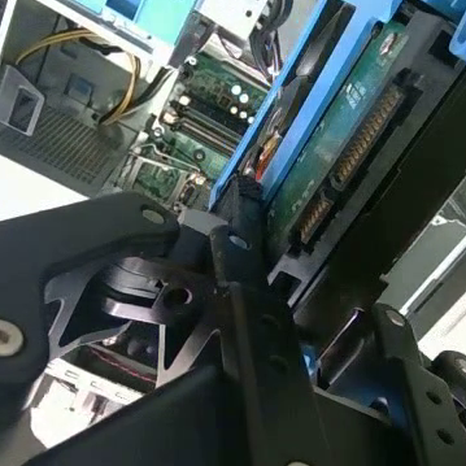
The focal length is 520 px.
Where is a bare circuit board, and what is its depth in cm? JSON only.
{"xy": [367, 99], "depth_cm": 11.8}
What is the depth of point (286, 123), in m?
0.18
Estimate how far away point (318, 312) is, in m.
0.13
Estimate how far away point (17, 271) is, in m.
0.08
